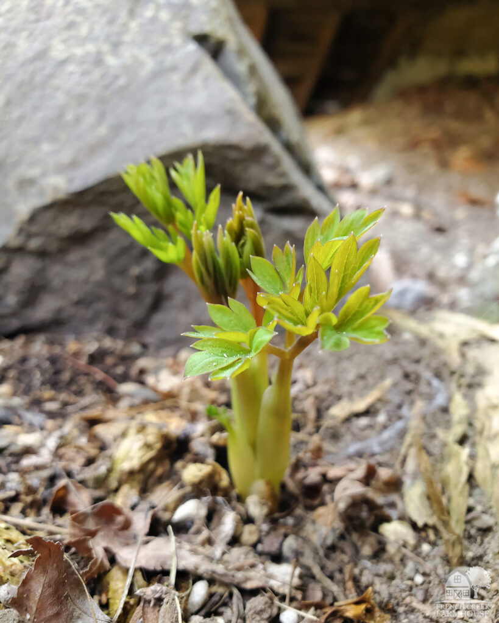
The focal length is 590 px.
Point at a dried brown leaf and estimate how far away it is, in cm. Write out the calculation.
Location: (213, 569)
Edge pixels: (119, 550), (299, 578)
Apparent size = √((299 − 119)² + (578 − 550)²) = 182 px
Real size ≈ 5.0 cm
Depth = focal length × real size ÷ apparent size = 590 × 5.0 ÷ 182 = 16.2 cm
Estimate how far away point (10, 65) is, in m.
0.25
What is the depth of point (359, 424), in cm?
22.3
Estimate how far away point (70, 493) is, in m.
0.18
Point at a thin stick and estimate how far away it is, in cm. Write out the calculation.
Location: (173, 556)
Edge pixels: (170, 525), (180, 622)
Apparent size = √((180 − 170)² + (622 − 525)²) = 98 px
Real size ≈ 2.6 cm
Depth = focal length × real size ÷ apparent size = 590 × 2.6 ÷ 98 = 15.7 cm
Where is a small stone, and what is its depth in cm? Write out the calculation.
Location: (137, 392)
Edge pixels: (116, 387), (160, 397)
Apparent size = √((160 − 116)² + (397 − 387)²) = 45 px
Real size ≈ 1.8 cm
Depth = focal length × real size ÷ apparent size = 590 × 1.8 ÷ 45 = 23.6 cm
